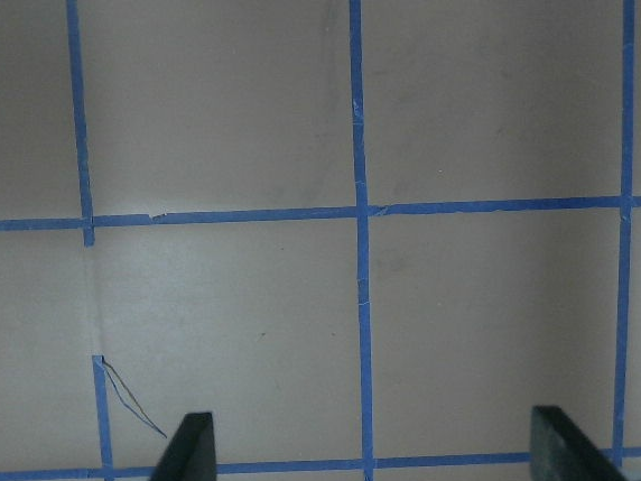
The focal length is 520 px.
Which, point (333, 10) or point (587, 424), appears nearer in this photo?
point (333, 10)

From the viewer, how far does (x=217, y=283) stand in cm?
48.0

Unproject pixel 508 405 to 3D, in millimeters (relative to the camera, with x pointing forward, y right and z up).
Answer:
(491, 177, -156)

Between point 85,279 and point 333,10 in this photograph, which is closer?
point 333,10

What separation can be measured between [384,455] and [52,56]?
47.2cm

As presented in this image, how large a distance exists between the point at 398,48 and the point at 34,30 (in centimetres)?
31.7

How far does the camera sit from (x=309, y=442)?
1.635 feet

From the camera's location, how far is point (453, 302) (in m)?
0.48

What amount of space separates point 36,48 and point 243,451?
0.41 m

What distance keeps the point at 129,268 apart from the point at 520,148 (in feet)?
1.21

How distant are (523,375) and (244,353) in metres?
0.26

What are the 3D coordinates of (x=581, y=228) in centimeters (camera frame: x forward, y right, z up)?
(46.9, 23.7, 1.1)

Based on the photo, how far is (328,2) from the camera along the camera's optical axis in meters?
0.45

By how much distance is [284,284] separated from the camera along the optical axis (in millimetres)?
479

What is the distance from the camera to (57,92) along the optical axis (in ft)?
1.51

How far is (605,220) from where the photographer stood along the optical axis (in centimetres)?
46.8

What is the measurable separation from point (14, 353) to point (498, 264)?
45.6cm

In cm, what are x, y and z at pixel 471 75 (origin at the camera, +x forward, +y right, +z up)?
(45.3, 13.2, 14.5)

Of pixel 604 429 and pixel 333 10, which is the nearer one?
pixel 333 10

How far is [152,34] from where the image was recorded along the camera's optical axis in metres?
0.45

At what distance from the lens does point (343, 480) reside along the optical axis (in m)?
0.50
